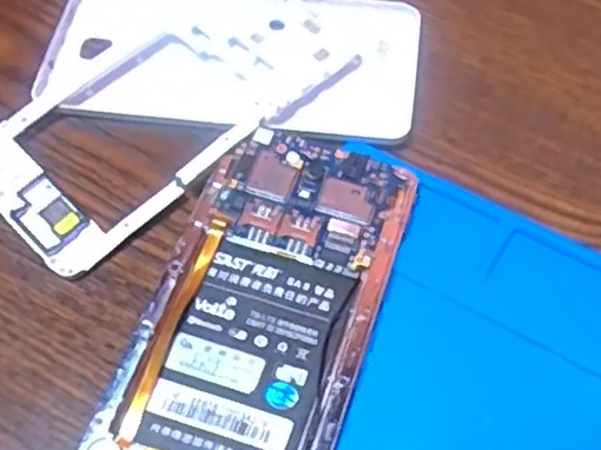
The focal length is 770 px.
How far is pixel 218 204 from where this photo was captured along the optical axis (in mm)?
267

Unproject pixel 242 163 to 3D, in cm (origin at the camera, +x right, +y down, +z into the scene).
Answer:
(-2.0, -2.2, 27.6)

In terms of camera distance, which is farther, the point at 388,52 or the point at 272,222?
the point at 388,52

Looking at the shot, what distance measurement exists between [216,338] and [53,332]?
0.180 feet

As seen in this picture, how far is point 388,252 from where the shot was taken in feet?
0.849

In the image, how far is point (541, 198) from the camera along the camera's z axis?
281 mm

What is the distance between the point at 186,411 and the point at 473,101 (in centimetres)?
16.3

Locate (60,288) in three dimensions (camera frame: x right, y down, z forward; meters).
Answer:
(-0.080, 0.021, 0.263)

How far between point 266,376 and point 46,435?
0.070 meters

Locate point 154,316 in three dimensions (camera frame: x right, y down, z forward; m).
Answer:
(-0.046, 0.029, 0.246)

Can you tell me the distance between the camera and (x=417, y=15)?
1.051ft

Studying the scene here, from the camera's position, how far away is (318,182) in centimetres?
27.2

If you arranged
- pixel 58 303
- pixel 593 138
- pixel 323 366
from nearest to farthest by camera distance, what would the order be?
pixel 323 366
pixel 58 303
pixel 593 138

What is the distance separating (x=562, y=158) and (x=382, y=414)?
0.124 m

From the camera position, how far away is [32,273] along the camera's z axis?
10.50 inches

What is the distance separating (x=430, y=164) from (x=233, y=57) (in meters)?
0.090

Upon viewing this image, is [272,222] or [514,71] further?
[514,71]

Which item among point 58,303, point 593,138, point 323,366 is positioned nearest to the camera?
point 323,366

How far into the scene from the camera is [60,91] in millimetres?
306

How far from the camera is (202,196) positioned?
0.897 feet

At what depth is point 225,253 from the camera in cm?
26.0

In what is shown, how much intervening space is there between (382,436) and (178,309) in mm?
76

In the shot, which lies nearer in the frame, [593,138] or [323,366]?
[323,366]
